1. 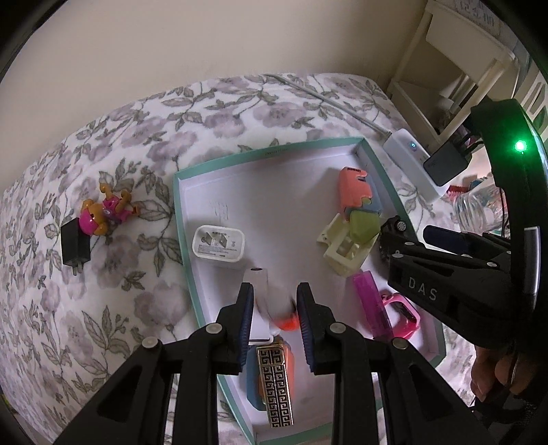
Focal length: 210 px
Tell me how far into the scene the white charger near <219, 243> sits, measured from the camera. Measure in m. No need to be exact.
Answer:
0.16 m
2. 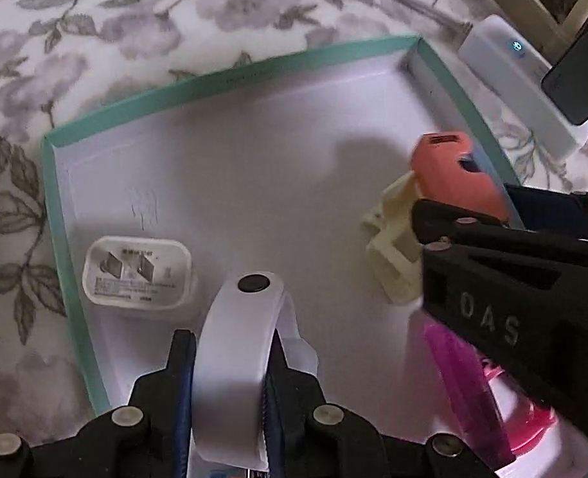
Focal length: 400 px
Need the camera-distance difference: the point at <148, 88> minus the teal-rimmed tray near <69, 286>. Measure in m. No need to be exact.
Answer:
0.07 m
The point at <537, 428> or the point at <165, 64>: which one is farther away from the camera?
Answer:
the point at <165, 64>
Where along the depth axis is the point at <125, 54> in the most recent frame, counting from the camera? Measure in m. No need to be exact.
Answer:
0.22 m
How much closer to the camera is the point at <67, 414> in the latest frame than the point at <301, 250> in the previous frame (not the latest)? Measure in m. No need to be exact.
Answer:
0.06 m
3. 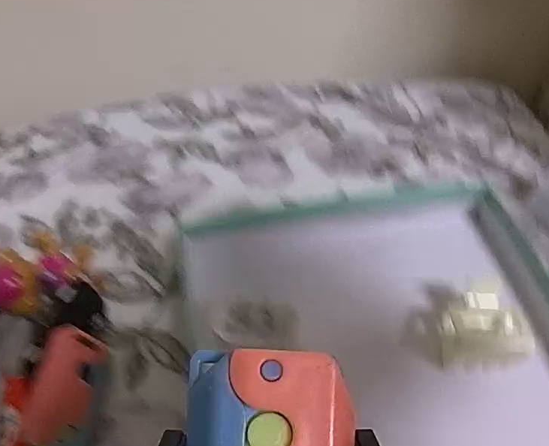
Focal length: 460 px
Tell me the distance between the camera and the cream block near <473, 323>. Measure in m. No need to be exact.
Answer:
0.25 m
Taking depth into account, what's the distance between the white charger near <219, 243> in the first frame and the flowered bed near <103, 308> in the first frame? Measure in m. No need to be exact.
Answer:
0.17 m
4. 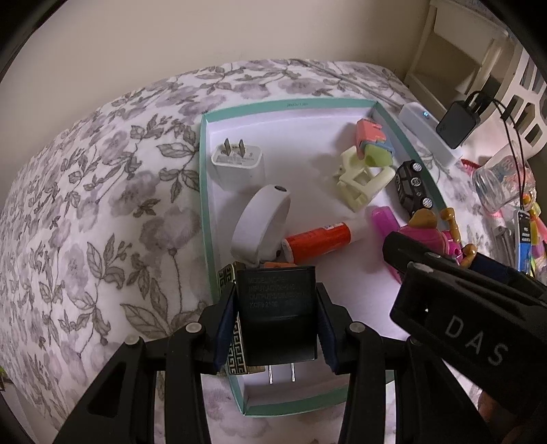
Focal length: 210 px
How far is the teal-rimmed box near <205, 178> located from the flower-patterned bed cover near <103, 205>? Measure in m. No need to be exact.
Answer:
0.16 m
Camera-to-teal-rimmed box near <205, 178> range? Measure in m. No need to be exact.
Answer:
0.18 m
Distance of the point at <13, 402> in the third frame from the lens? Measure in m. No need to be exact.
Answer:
0.22 m
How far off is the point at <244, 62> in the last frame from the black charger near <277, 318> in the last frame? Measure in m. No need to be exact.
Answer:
0.44 m
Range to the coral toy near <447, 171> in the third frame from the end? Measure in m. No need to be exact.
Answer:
0.17 m
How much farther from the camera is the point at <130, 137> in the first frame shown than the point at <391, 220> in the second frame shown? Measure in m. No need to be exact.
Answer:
0.07 m
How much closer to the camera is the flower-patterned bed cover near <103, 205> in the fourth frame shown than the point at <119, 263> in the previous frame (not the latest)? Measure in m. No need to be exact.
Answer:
0.11 m
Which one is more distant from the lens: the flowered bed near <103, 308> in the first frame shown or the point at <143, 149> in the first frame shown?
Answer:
the point at <143, 149> in the first frame shown
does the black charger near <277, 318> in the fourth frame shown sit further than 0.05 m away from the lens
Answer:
yes
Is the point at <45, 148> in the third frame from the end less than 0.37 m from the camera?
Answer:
yes
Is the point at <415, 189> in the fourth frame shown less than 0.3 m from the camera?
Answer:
yes
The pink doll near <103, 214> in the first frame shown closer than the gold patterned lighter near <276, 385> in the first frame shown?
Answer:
no
